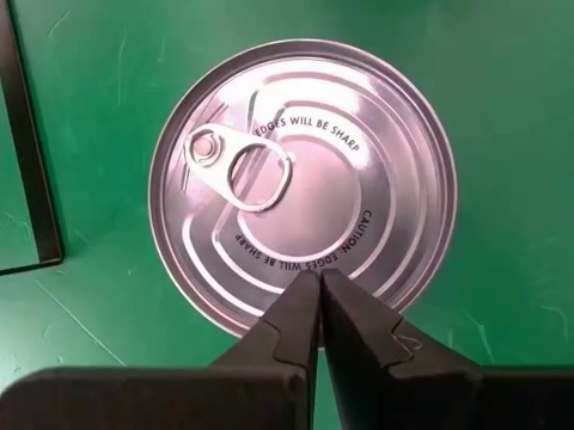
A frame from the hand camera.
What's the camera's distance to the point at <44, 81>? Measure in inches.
6.0 inches

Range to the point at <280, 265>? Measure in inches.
5.0 inches

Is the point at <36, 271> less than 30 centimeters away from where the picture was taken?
yes

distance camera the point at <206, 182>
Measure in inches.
5.1 inches

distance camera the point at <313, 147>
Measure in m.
0.123 meters

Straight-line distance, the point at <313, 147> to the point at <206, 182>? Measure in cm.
3.7 centimeters

